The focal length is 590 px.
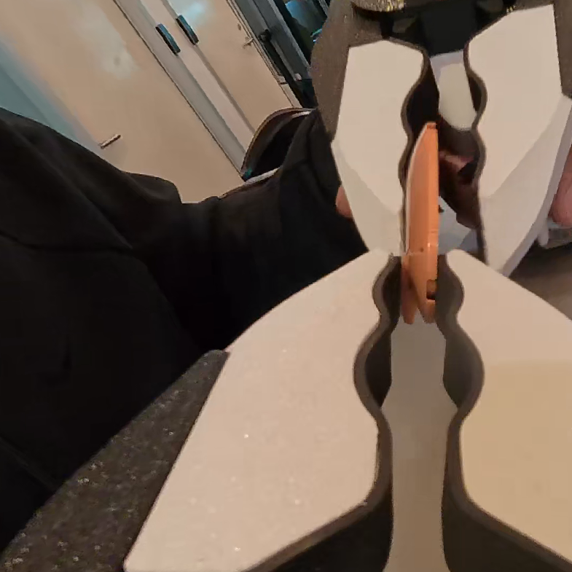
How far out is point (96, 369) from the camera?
308 millimetres

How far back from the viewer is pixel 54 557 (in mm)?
71

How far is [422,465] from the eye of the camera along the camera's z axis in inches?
10.25

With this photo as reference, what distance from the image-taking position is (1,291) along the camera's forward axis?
29.5 centimetres

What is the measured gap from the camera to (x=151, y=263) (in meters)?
0.393

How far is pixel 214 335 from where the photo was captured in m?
0.422

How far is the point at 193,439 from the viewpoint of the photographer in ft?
0.273

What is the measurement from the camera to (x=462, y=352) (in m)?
0.094

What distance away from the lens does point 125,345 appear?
0.329 metres
